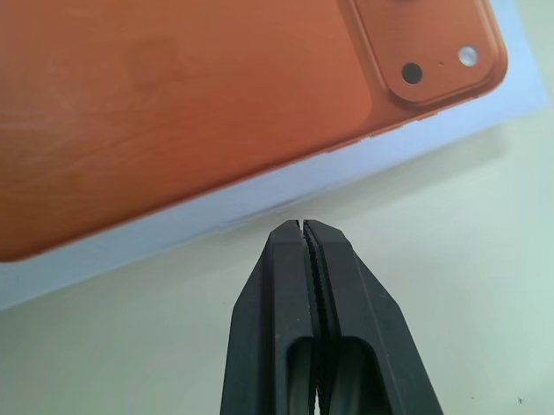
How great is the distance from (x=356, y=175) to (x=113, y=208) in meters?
0.07

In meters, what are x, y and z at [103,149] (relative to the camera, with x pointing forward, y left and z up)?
(0.092, 0.047, 0.016)

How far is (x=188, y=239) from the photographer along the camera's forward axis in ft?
0.31

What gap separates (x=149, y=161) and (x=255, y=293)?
0.05 m

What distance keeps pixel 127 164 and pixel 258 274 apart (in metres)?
0.05

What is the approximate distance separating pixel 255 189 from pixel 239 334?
0.145ft

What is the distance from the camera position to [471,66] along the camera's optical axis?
0.349 ft

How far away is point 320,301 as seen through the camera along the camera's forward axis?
0.07 meters

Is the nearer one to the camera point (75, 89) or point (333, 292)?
point (333, 292)

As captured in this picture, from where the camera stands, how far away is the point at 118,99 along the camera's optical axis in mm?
93

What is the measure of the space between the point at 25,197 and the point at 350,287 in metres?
0.09

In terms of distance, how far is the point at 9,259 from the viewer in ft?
0.30

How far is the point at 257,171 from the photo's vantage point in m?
0.10

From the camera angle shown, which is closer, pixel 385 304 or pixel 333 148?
pixel 385 304

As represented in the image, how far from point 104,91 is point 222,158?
0.04 metres

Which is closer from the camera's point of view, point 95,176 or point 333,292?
point 333,292

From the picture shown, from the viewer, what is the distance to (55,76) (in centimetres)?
9.2

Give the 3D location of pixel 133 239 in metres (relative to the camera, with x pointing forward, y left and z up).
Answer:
(0.092, 0.038, -0.008)

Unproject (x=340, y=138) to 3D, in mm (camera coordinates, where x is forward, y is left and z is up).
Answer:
(99, -18, 20)

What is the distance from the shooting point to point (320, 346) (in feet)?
0.20

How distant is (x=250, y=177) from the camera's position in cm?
9.7
